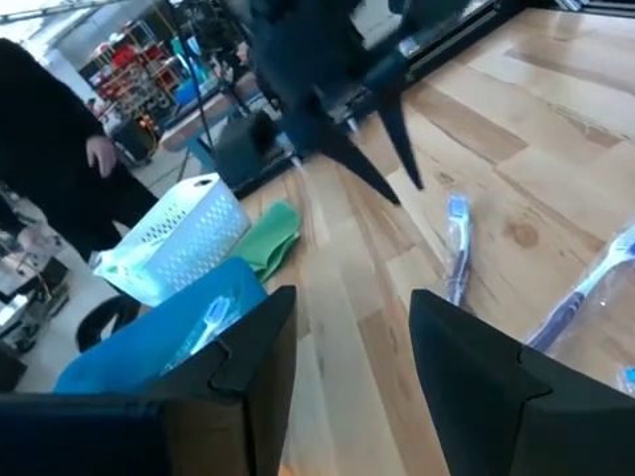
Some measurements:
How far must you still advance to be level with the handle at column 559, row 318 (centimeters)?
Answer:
13.6 centimeters.
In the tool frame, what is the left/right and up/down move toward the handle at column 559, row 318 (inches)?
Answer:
Right 5.5 inches; down 3.1 inches.
